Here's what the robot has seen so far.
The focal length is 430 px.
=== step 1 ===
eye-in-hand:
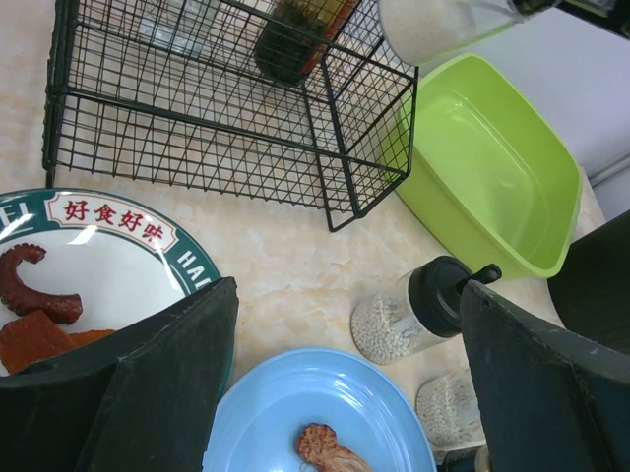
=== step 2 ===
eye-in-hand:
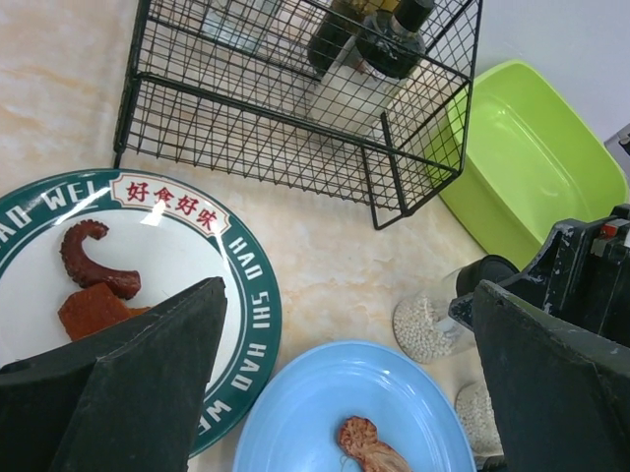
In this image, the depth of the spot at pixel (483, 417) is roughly 0.357 meters.
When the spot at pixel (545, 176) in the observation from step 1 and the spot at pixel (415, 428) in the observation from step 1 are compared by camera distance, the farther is the spot at pixel (545, 176) in the observation from step 1.
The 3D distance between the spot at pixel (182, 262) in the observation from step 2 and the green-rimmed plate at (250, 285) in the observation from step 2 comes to 0.052 meters.
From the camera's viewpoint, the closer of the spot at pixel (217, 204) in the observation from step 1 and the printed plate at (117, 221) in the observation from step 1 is the printed plate at (117, 221) in the observation from step 1.
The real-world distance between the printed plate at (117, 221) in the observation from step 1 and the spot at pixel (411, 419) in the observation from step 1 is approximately 0.280 meters.
